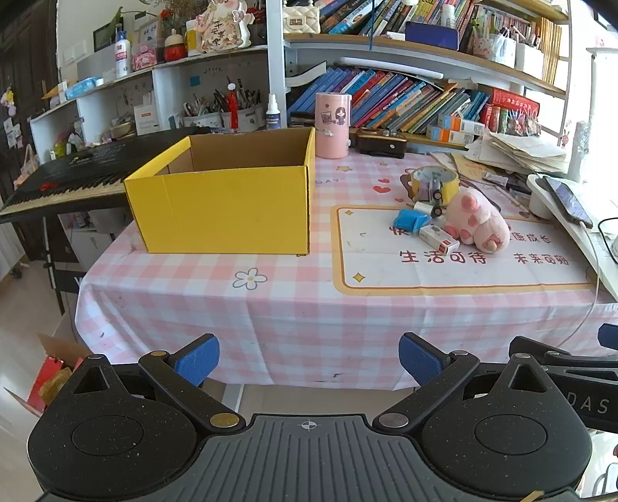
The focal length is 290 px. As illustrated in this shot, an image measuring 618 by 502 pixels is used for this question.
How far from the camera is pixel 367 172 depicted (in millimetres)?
592

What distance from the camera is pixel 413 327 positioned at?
307mm

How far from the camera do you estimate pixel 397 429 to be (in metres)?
0.06

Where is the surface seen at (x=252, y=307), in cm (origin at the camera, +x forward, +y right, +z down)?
(30.9, -6.3, 4.5)

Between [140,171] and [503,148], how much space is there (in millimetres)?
809

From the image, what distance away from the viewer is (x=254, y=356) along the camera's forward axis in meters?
0.37

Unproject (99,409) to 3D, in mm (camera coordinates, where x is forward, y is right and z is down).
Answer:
(53, -55, 37)

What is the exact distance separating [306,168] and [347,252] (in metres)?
0.13

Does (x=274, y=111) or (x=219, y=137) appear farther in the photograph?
(x=274, y=111)

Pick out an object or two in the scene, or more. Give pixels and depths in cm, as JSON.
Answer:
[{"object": "shelves", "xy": [425, 139], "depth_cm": 73.3}, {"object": "tall pink cylinder", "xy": [332, 126], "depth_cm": 60.8}, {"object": "black keyboard", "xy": [70, 178], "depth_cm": 65.5}, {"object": "open yellow cardboard box", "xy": [224, 193], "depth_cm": 30.8}]

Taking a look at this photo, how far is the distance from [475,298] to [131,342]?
0.52 metres

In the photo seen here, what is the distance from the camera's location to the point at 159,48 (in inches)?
24.66

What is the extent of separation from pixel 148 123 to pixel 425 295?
1.00 metres

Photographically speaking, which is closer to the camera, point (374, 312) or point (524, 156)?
point (374, 312)

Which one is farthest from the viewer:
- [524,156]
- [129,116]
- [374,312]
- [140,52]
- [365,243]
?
[129,116]

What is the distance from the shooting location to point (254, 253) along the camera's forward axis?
0.36 metres

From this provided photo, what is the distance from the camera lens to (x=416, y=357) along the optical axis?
0.379ft

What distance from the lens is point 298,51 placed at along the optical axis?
2.603 ft
